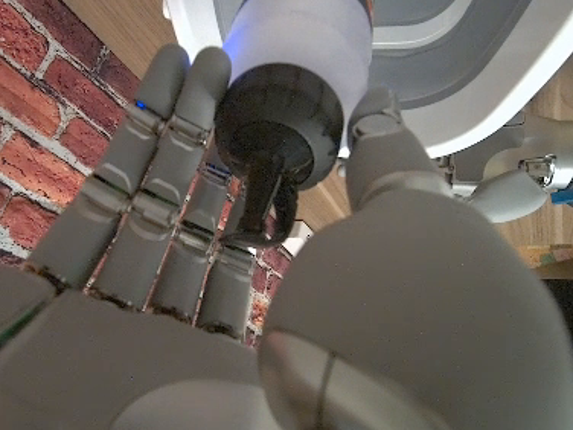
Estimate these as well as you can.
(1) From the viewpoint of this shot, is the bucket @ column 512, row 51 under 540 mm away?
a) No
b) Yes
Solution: b) Yes
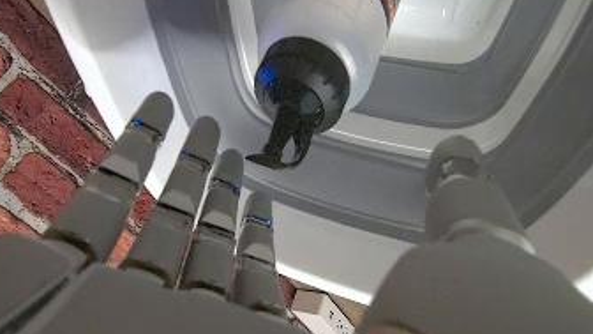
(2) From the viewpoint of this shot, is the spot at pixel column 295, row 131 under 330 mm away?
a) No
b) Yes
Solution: b) Yes
